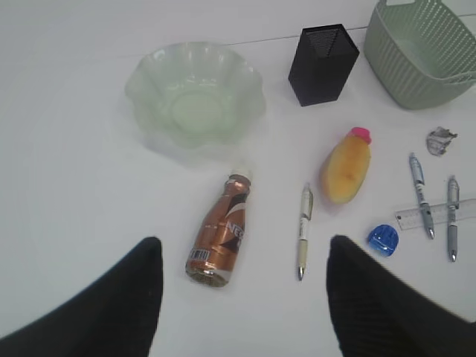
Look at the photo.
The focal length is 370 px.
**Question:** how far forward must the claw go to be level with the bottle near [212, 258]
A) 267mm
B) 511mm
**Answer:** A)

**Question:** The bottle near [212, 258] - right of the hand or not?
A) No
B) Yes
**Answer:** A)

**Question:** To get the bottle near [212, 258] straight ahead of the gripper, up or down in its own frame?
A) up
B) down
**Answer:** B)

